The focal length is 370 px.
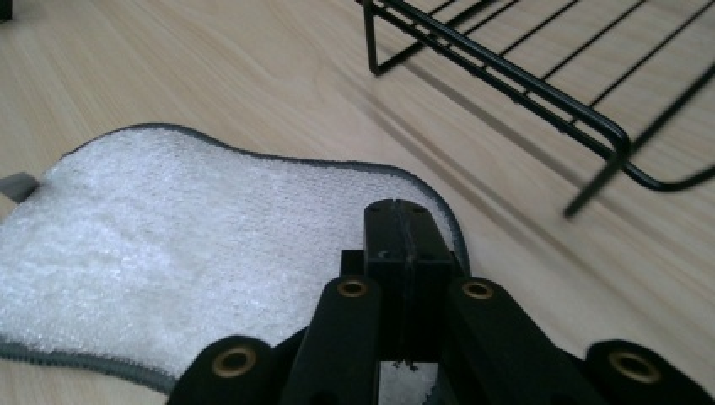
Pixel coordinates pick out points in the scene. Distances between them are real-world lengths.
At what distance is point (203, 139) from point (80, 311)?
3.28 inches

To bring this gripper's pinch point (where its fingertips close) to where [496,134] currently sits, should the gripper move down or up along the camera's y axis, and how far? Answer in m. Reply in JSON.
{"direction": "up", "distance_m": 0.036}

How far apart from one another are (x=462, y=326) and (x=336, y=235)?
6.4 cm

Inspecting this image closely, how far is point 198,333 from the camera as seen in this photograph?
10.0 cm

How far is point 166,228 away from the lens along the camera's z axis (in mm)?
126

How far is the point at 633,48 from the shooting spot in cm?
17.5

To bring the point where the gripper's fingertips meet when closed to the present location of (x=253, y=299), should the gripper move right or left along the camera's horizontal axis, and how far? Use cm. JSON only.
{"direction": "left", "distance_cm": 3.9}

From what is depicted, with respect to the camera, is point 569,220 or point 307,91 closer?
point 569,220

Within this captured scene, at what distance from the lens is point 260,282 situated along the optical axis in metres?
0.111

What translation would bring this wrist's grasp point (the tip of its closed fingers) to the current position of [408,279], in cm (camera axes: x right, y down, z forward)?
(0.2, 0.9, -3.8)

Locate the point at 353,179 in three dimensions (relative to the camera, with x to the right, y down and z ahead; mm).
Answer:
(-1, -8, 137)

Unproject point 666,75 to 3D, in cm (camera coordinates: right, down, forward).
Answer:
(14.1, -5.8, 16.5)

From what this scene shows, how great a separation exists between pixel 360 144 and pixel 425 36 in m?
0.049

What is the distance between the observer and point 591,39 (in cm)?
17.8

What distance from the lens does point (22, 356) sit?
0.120 m

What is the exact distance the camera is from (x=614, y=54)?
174 millimetres

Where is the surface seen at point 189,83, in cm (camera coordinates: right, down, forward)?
(-8.4, -6.0, 18.4)

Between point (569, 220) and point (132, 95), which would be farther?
point (132, 95)

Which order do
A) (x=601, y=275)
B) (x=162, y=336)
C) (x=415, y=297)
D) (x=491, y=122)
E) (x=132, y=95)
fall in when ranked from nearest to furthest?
(x=415, y=297) → (x=162, y=336) → (x=601, y=275) → (x=491, y=122) → (x=132, y=95)

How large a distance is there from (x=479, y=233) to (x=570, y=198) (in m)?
0.039

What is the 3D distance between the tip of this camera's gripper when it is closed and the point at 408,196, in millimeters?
23

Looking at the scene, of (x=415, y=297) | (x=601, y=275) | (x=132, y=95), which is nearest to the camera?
(x=415, y=297)

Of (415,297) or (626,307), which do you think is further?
(626,307)

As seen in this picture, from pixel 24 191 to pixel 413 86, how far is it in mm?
172

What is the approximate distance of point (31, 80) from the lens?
0.195 metres

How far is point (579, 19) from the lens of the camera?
0.188m

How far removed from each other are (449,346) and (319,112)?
0.126 meters
